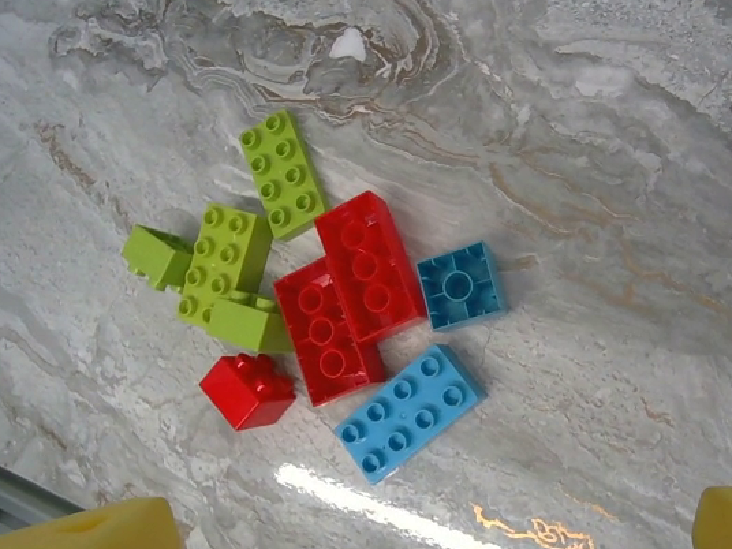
### Tell me whether the small red cube sits left of the fingers.
Yes.

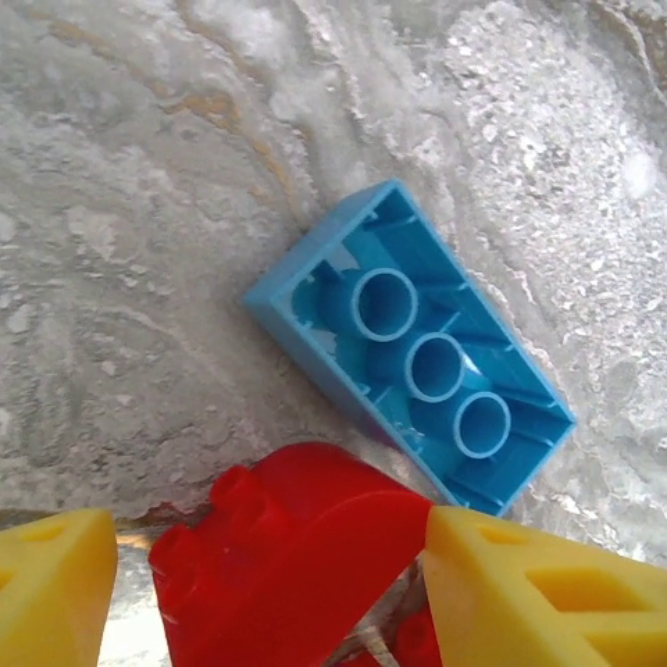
### Tell me whether the upturned light blue brick at x=409, y=364 sits left of the fingers.
No.

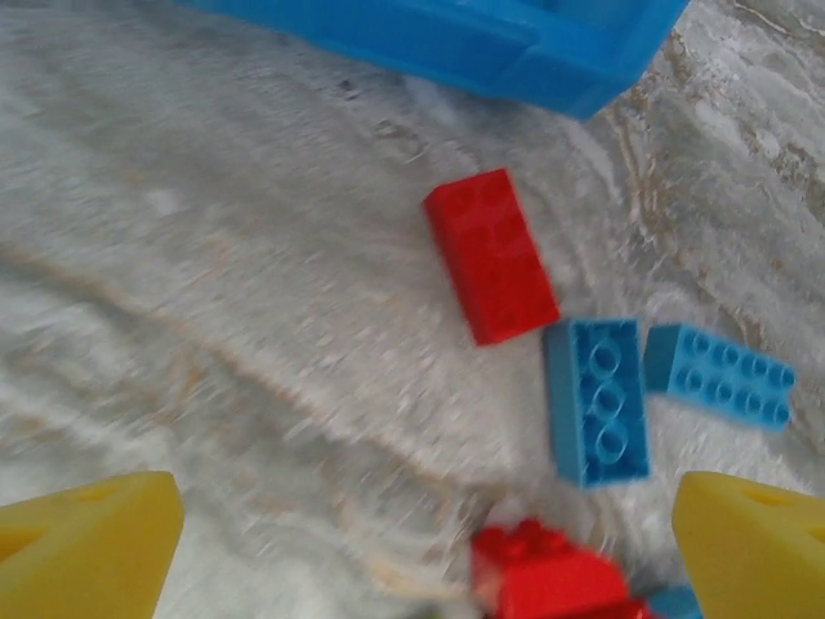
### Tell me whether the red brick at x=490, y=255 sits left of the fingers.
No.

